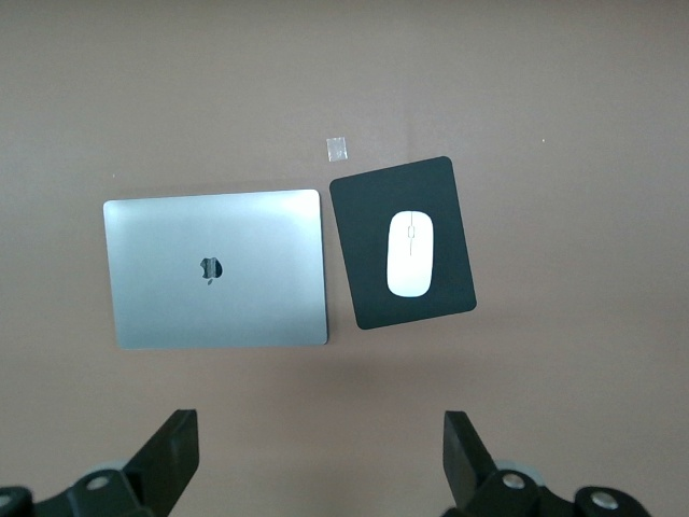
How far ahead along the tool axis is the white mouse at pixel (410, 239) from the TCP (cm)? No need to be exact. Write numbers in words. forty centimetres
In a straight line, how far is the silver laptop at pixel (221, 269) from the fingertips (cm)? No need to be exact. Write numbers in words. forty-four centimetres
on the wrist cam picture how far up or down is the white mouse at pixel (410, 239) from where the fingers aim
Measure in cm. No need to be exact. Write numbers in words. up by six centimetres
